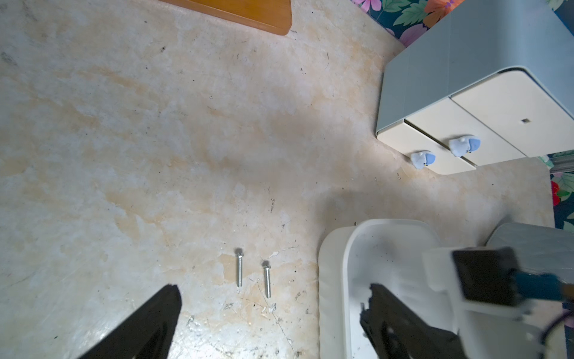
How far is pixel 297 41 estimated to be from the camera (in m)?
0.312

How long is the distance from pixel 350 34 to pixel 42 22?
0.411 metres

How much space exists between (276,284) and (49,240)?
215 mm

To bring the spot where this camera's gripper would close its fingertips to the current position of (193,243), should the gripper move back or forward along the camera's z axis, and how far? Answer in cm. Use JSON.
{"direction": "forward", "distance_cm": 11.6}

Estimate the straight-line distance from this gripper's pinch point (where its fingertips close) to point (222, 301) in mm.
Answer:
148

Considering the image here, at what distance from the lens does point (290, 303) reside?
23.7 centimetres

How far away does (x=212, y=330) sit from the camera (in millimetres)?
204

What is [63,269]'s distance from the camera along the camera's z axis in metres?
0.172

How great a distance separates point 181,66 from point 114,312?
248 mm

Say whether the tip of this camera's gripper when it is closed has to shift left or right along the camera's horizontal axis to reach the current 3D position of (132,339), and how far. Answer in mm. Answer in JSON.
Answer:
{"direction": "left", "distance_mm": 48}

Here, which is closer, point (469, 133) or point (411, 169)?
point (469, 133)

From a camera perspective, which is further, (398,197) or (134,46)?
(398,197)

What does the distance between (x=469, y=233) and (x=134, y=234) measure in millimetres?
541

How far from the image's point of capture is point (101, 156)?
196mm

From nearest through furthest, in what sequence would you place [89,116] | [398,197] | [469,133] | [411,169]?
[89,116] → [469,133] → [398,197] → [411,169]

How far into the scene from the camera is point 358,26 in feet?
1.222

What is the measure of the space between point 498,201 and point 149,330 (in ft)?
2.111

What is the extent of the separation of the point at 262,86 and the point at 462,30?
254 millimetres

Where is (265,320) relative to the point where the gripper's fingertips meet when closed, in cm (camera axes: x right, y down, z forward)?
(-1.5, 9.6, 12.8)

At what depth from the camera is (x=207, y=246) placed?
216mm

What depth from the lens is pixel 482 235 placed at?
0.396 metres

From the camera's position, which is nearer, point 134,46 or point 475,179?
point 134,46

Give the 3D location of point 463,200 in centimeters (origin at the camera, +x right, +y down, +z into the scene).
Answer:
(36.4, 3.8, 39.3)

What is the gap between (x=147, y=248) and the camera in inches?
7.73

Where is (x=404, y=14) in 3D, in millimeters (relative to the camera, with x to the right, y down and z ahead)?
(250, -308, 397)

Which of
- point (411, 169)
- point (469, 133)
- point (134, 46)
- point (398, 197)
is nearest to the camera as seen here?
point (134, 46)

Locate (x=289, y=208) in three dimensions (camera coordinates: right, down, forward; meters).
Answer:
(0.014, 0.033, 0.257)
